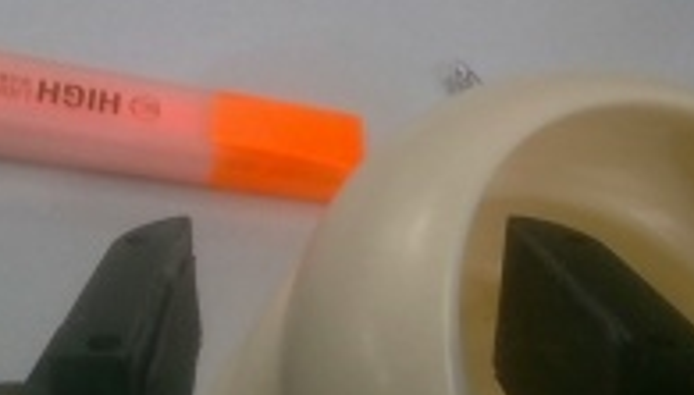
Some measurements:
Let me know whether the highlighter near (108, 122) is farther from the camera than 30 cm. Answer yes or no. No.
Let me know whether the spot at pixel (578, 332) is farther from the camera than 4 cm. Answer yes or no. Yes.
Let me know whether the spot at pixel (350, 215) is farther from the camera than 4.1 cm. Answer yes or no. Yes.
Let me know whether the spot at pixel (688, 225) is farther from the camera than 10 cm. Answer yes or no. Yes.
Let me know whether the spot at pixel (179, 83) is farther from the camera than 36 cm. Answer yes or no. No.
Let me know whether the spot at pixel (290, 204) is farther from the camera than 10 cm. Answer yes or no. Yes.
